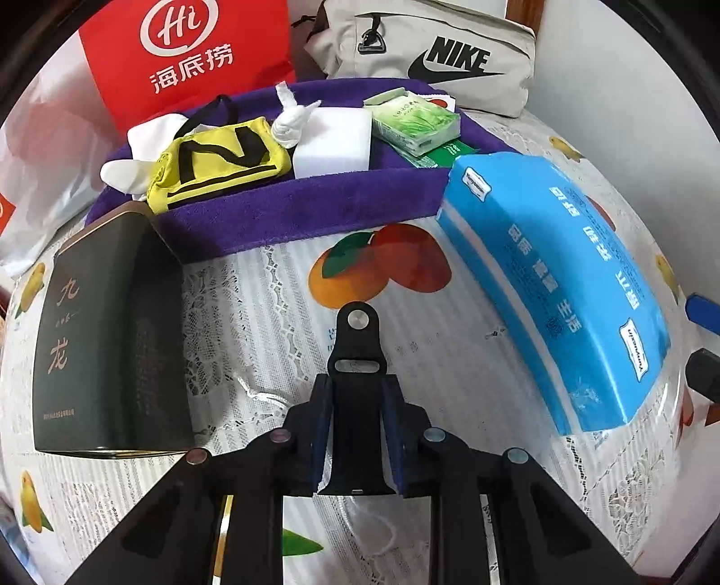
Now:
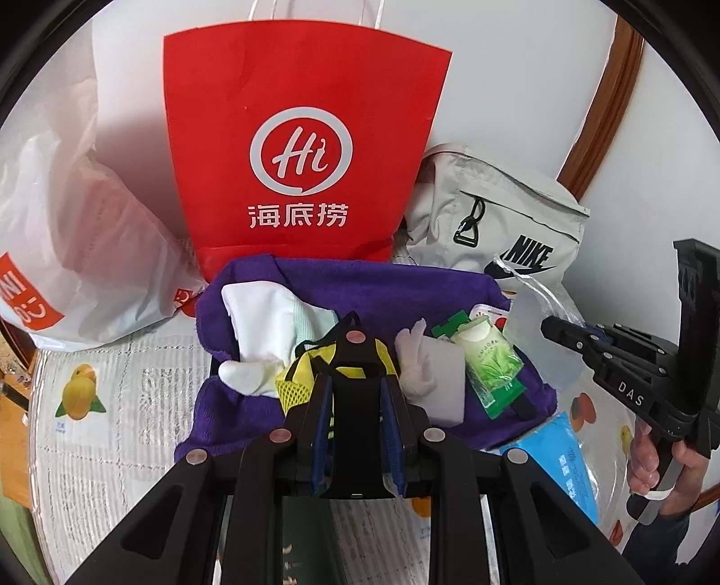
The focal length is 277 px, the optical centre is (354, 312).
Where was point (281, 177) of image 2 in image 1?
[168, 43]
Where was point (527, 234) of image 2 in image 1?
[445, 35]
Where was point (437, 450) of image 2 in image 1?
on the gripper
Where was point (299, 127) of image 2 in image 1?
[171, 7]
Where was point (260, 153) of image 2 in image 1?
[147, 34]
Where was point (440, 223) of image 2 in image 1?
[345, 46]
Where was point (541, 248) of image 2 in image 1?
[472, 50]
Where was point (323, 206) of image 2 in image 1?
[209, 52]
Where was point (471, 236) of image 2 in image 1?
[377, 44]
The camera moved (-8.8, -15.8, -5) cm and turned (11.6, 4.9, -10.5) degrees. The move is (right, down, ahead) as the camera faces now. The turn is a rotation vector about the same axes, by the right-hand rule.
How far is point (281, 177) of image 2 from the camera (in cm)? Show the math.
Match in image 1: (168, 43)
Lens distortion: too large to triangulate
Depth by eye: about 21.1 cm
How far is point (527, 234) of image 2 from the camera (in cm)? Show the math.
Match in image 1: (445, 35)
Lens distortion: too large to triangulate
Depth by eye: about 31.1 cm
